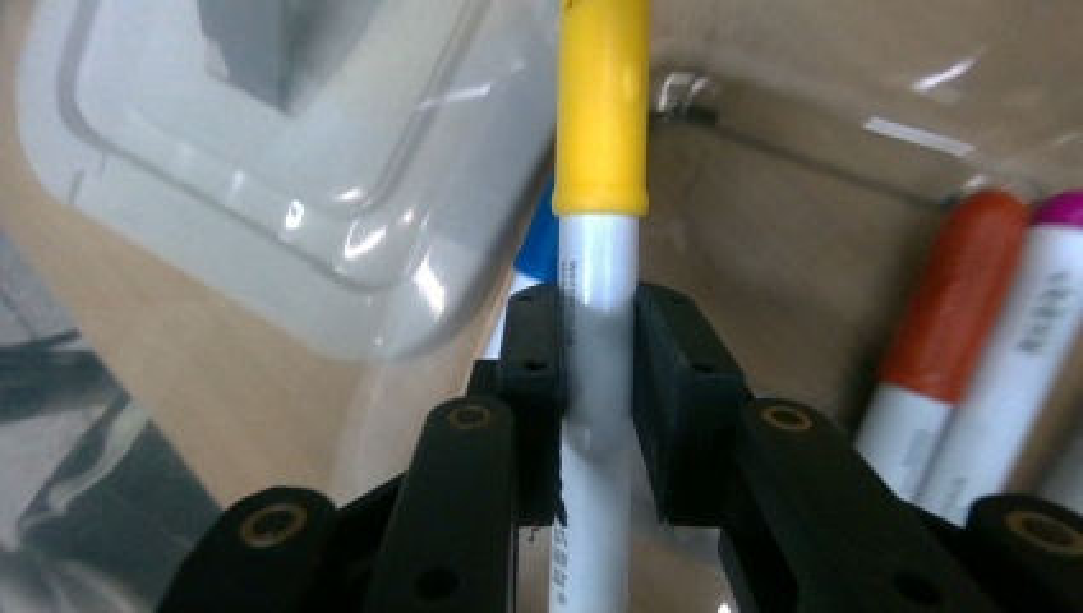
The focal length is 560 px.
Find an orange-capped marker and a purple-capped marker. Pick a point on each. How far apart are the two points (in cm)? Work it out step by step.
Orange-capped marker: pixel (954, 307), depth ≈ 12.3 cm
Purple-capped marker: pixel (1040, 320), depth ≈ 12.0 cm
Gap in the image plane ≈ 1.7 cm
Depth gap = 12.3 - 12.0 = 0.3 cm
Straight-line distance = √(gap in the image plane² + depth gap²) = √(1.7² + 0.3²) = 1.7 cm
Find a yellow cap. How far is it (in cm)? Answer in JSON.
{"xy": [601, 113], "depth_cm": 9.3}
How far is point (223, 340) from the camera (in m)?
0.179
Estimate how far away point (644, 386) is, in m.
0.092
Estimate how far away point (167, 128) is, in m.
0.173
